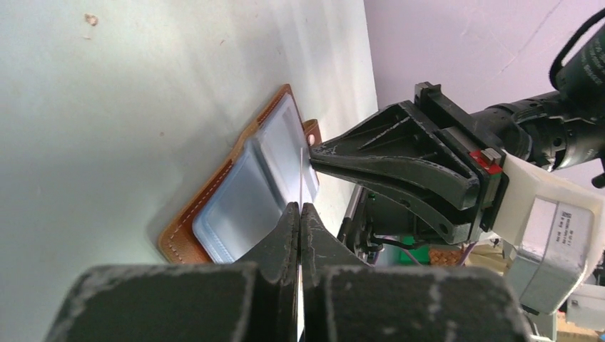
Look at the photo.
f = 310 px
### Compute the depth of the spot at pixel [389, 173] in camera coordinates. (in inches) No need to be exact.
8 in

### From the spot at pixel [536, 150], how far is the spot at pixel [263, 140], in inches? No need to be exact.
7 in

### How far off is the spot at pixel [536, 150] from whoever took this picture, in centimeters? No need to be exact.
20 cm

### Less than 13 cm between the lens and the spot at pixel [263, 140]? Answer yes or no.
no

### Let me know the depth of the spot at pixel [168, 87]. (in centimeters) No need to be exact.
13 cm

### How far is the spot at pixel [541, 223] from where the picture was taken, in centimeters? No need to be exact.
15 cm

